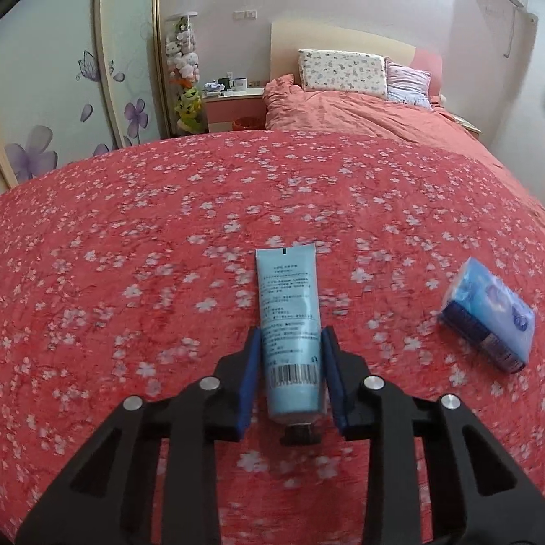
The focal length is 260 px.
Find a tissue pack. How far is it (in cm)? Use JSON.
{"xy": [481, 309], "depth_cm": 12.5}
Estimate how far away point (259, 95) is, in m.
1.389
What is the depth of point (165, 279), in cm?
14.8
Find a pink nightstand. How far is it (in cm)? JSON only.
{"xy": [222, 110], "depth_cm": 145.6}
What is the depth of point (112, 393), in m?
0.101
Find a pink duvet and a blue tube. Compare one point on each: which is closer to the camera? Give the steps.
Pink duvet: at (294, 108), depth ≈ 109.4 cm
Blue tube: at (285, 271), depth ≈ 13.2 cm
Comparison: 13.2 < 109.4
Answer: blue tube
